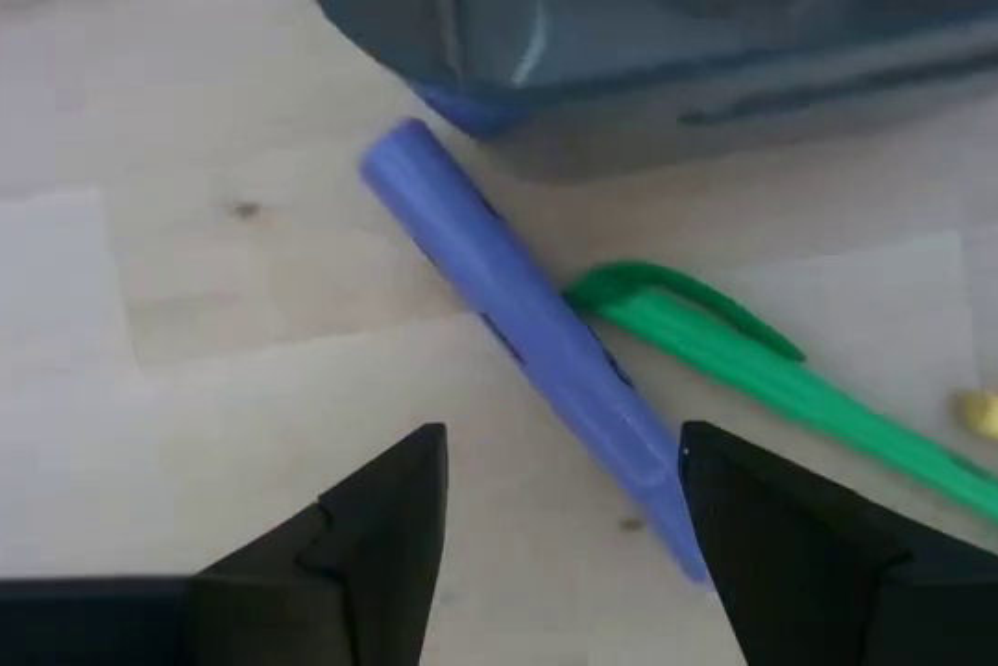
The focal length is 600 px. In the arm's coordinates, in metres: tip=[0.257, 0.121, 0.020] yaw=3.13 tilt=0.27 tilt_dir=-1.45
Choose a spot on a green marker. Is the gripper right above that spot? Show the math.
Green marker: pixel (795, 387)
Where the gripper would land: (553, 413)
Error right in the picture ≈ 0.056 m
Error up in the picture ≈ 0.005 m
Picture right, in the arm's axes = (cos(yaw), sin(yaw)) = (cos(3.13), sin(3.13)) = (-1.000, 0.012)
Picture up, in the arm's axes = (-sin(yaw), cos(yaw)) = (-0.012, -1.000)
Move = error right × picture right + error up × picture up = 0.056 × (-1.000, 0.012) + 0.005 × (-0.012, -1.000) = (-0.056, -0.004) m
Target = tip + move = (0.257, 0.121) + (-0.056, -0.004) = (0.201, 0.117) m
Distance to move = √((-0.056)² + (-0.004)²) = 0.056 m
Lined up (within 0.02 m)? 0.056 ≥ 0.02, so no
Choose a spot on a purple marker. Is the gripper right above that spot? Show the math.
Purple marker: pixel (527, 333)
Where the gripper would land: (553, 413)
Error right in the picture ≈ -0.006 m
Error up in the picture ≈ 0.018 m
Picture right, in the arm's axes = (cos(yaw), sin(yaw)) = (cos(3.13), sin(3.13)) = (-1.000, 0.012)
Picture up, in the arm's axes = (-sin(yaw), cos(yaw)) = (-0.012, -1.000)
Move = error right × picture right + error up × picture up = -0.006 × (-1.000, 0.012) + 0.018 × (-0.012, -1.000) = (0.006, -0.018) m
Target = tip + move = (0.257, 0.121) + (0.006, -0.018) = (0.263, 0.103) m
Distance to move = √(0.006² + (-0.018)²) = 0.019 m
Lined up (within 0.02 m)? 0.019 < 0.02, so yes
